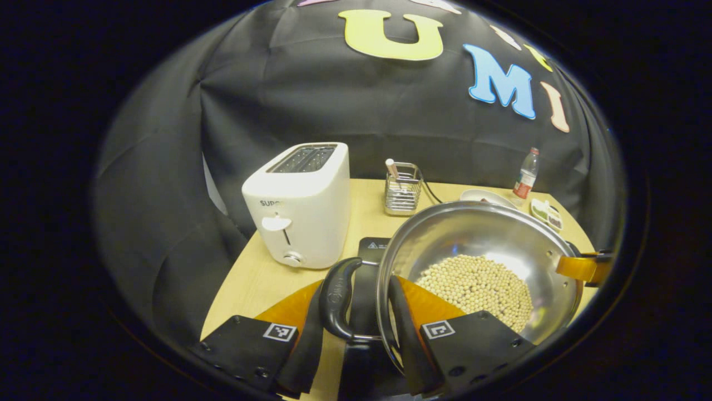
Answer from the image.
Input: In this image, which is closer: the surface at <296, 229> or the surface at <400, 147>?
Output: the surface at <296, 229>
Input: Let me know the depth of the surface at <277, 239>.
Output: around 21.7 centimeters
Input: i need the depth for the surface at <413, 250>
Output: around 19.8 centimeters
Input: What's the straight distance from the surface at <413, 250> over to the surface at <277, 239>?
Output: around 17.5 centimeters
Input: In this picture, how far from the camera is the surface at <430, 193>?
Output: around 48.1 centimeters
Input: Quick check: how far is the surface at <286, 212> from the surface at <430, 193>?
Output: around 41.6 centimeters
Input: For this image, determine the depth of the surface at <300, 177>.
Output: around 18.7 centimeters
